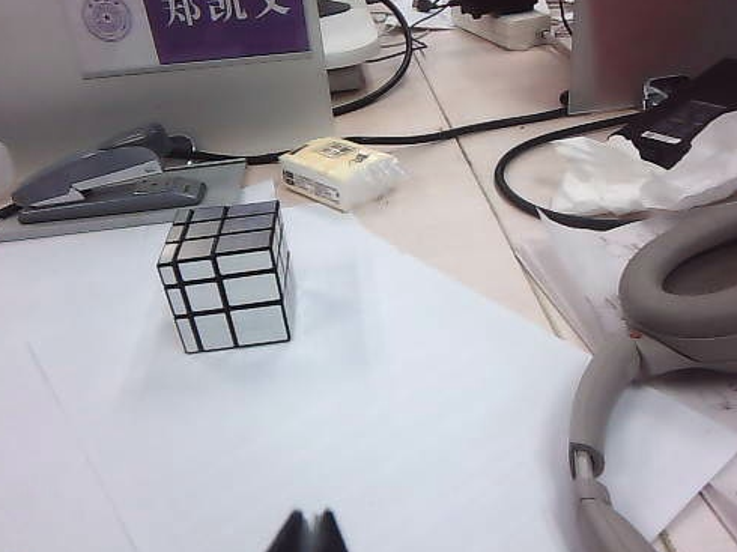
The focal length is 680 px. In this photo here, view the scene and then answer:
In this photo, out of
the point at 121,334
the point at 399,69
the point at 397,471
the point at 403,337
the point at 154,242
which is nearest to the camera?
the point at 397,471

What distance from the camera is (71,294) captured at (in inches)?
17.04

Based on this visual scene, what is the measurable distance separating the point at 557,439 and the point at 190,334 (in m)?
0.19

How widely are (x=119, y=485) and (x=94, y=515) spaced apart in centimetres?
1.6

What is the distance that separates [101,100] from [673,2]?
0.47 metres

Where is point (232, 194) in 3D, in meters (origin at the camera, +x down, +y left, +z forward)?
(-0.062, 0.104, 0.523)

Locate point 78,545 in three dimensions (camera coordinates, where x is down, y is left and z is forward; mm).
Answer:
(105, 113, 274)

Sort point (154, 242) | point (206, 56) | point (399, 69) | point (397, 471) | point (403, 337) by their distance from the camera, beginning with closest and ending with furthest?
point (397, 471) < point (403, 337) < point (154, 242) < point (206, 56) < point (399, 69)

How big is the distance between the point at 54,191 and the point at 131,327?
174mm

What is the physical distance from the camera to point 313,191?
0.50 m

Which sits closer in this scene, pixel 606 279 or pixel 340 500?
pixel 340 500

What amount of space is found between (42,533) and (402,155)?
38.3 cm

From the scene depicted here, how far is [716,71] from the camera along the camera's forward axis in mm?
562

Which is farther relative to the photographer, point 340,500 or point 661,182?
point 661,182

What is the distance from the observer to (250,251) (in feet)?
1.11

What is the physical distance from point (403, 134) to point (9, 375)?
0.37 metres

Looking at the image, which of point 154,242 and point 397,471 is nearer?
point 397,471

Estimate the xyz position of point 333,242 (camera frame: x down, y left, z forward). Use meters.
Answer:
(-0.022, 0.023, 0.452)

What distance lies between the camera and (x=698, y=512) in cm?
25.7

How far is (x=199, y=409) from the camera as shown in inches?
13.05

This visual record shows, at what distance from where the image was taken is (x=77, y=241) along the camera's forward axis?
0.49 metres

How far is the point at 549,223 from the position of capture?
44.2cm

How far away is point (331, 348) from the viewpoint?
36.0cm
